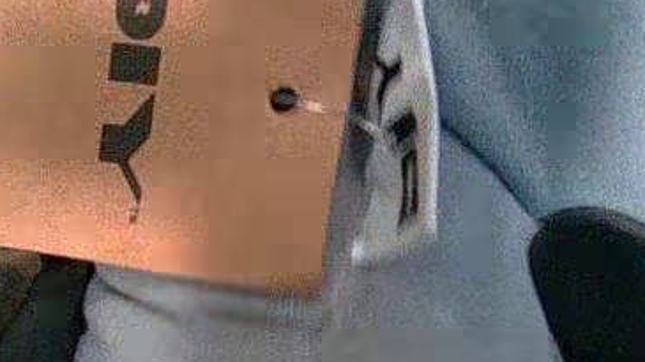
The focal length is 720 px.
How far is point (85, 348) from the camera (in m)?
0.086
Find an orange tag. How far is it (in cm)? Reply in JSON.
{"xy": [121, 20], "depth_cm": 7.9}
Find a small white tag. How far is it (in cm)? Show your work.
Position in the image: (400, 221)
Edges: (391, 259), (422, 1)
Size in pixels = √((422 - 391)² + (259 - 1)²) = 260 px
Actual size ≈ 3.0 cm
Distance = focal length × actual size / size in pixels = 720 × 3.0 / 260 = 8.3 cm
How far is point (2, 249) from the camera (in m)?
0.085
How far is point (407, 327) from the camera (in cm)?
8.9
